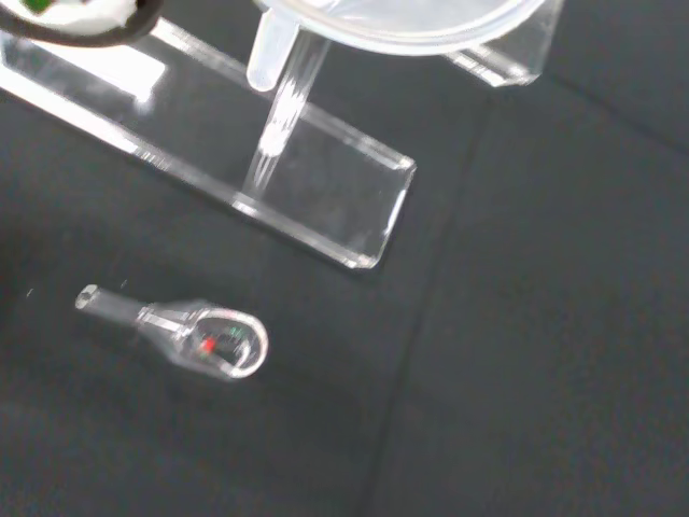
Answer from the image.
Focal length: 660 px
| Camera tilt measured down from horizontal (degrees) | 59 |
